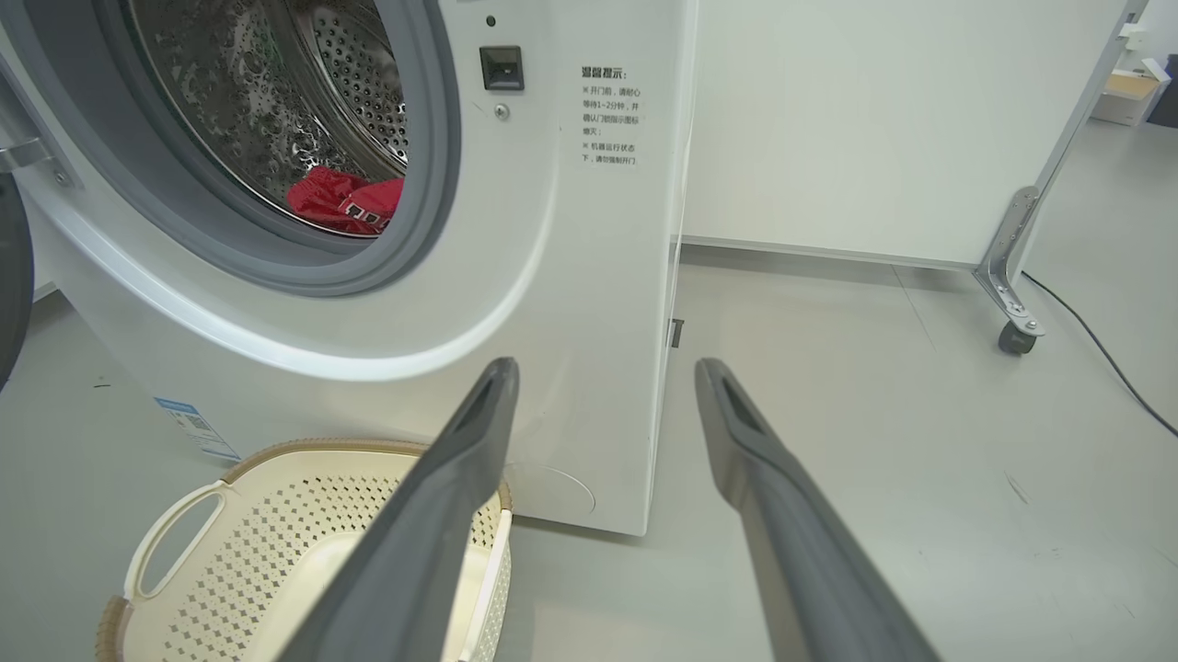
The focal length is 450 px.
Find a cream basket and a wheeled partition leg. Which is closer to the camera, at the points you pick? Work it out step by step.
Cream basket: at (305, 493), depth ≈ 44.5 cm
Wheeled partition leg: at (1016, 338), depth ≈ 68.6 cm
Comparison: 44.5 < 68.6
Closer: cream basket
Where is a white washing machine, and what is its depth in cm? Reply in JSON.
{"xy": [296, 327], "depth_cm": 38.3}
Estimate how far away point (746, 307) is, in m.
0.810
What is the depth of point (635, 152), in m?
0.220
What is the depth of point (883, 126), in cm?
68.5
